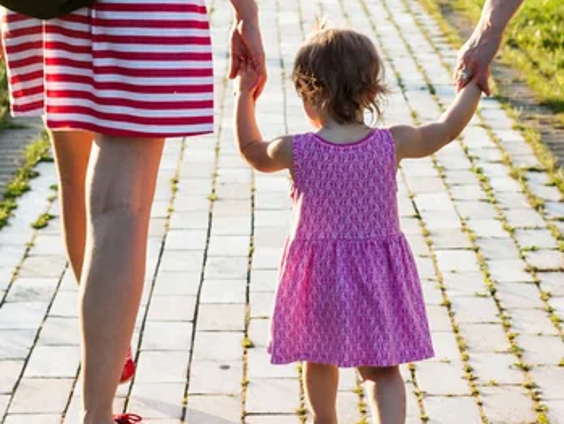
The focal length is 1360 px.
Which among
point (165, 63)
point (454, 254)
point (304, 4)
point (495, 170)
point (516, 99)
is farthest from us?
point (304, 4)

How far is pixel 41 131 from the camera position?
711 centimetres

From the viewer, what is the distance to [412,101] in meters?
7.69

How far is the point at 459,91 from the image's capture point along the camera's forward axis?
11.2 ft

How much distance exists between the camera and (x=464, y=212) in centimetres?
571

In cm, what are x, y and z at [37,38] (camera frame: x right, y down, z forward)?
(-60, -43, 338)

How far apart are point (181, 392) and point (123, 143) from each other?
3.17 feet

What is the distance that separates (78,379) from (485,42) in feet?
5.13

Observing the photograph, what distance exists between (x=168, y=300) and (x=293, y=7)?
6457mm

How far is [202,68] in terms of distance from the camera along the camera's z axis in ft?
10.7

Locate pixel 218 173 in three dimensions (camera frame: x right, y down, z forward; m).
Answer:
(-0.29, -0.18, 6.33)

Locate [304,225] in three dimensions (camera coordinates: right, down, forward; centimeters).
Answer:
(6, 3, 339)

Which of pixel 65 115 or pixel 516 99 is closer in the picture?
pixel 65 115

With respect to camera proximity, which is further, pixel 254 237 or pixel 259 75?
pixel 254 237

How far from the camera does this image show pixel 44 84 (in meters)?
3.37

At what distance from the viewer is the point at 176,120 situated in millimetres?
3238

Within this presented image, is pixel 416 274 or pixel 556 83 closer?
pixel 416 274

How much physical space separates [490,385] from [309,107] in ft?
3.59

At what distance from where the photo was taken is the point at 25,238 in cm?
542

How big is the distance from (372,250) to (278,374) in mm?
830

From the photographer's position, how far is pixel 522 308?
4.61 m

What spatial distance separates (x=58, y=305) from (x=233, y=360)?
781 millimetres

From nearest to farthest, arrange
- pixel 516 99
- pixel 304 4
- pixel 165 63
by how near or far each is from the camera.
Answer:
pixel 165 63
pixel 516 99
pixel 304 4
